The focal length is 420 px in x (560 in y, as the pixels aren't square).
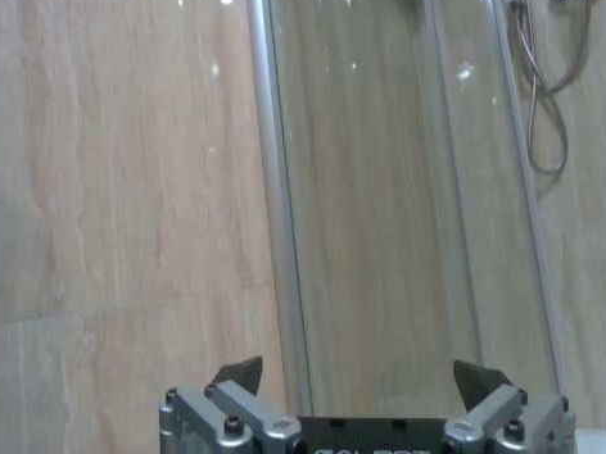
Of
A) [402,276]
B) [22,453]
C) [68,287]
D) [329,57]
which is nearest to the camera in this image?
[22,453]

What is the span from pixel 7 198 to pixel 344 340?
1.704 feet

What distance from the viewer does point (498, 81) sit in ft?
2.024

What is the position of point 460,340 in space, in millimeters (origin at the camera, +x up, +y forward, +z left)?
(-131, 620, -242)

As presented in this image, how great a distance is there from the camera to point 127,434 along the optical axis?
23.16 inches

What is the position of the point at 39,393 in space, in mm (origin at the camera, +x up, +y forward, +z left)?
(-151, 527, 317)

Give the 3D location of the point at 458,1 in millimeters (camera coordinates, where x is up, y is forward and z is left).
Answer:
(271, 651, -250)

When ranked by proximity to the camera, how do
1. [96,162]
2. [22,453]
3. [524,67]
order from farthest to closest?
[524,67] > [96,162] > [22,453]

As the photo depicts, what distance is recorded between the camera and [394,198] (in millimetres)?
702

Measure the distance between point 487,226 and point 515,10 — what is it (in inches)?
36.65

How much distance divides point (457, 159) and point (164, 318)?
487mm

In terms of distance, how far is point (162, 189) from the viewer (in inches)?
27.13

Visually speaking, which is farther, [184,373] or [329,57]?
[329,57]

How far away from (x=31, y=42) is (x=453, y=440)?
0.662 meters

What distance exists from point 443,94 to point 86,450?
24.86 inches

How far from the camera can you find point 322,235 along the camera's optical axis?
792 millimetres

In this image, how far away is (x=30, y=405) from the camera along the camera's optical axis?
51.9 centimetres

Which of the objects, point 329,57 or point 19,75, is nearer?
point 19,75

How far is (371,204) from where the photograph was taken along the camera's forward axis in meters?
0.729

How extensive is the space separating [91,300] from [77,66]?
9.98 inches

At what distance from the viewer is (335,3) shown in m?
0.794

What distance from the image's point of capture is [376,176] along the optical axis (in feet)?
2.379
